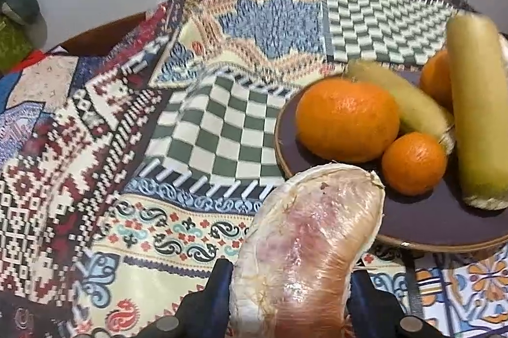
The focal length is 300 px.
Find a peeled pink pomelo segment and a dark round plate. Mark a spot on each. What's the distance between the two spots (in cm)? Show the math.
Peeled pink pomelo segment: at (318, 222), depth ≈ 10.9 cm
Dark round plate: at (438, 222), depth ≈ 15.0 cm
Offset in the image plane ≈ 7.0 cm
Depth offset = 15.0 - 10.9 = 4.1 cm
Distance = √(offset in the image plane² + depth offset²) = √(7.0² + 4.1²) = 8.1 cm
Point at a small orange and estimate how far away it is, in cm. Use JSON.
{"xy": [413, 163], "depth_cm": 14.9}
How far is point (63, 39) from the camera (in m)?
1.020
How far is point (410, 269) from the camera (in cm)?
14.6
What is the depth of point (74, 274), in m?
0.120
